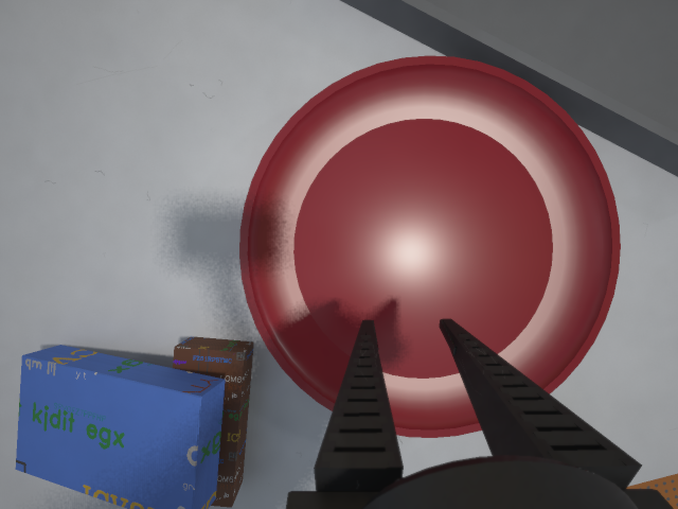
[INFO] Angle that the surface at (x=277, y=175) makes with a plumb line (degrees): 59
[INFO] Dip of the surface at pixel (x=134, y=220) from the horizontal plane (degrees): 0
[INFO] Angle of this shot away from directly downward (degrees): 2
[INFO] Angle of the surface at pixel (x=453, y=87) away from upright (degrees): 64
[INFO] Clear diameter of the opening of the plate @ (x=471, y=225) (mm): 215
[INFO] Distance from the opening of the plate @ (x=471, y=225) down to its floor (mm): 13
